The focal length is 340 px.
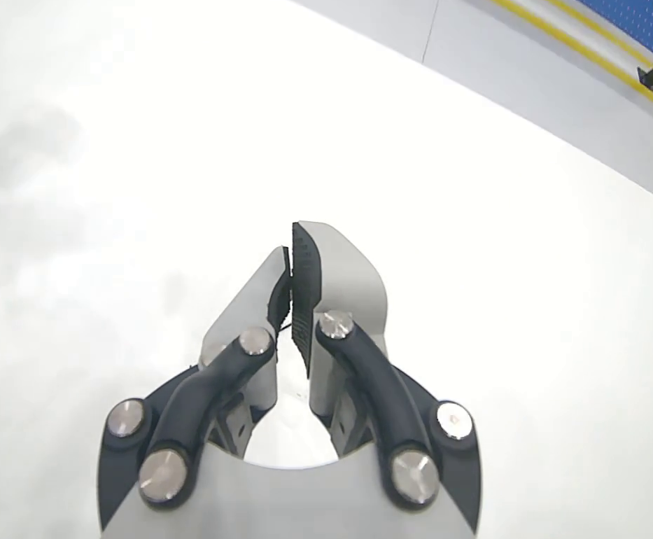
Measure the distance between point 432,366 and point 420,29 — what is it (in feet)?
4.67

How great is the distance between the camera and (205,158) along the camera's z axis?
31.2cm

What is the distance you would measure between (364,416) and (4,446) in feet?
0.94

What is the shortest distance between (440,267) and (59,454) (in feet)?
1.16

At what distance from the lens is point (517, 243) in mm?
411

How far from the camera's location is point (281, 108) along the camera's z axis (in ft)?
1.15

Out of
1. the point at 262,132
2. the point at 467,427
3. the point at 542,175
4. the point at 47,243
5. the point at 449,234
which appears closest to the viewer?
the point at 467,427

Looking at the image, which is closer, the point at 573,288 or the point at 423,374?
the point at 423,374

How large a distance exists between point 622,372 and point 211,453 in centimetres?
51.0

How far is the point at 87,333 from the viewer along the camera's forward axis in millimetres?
257

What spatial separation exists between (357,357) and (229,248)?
0.796ft

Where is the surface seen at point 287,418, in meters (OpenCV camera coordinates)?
(-0.032, 0.117, 0.292)

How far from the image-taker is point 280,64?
1.187 feet

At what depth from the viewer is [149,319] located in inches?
10.71

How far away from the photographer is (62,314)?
0.25 meters

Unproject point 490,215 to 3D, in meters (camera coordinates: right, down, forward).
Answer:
(0.192, -0.063, 0.408)

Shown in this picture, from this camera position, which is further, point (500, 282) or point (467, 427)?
point (500, 282)

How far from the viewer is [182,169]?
0.993 feet

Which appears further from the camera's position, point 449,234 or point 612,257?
point 612,257

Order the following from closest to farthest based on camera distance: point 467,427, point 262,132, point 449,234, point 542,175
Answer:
point 467,427 → point 262,132 → point 449,234 → point 542,175

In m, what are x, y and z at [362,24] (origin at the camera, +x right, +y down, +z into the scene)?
(0.135, -0.911, 1.162)

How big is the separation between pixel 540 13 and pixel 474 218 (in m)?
1.96

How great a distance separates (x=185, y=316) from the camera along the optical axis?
0.28 metres
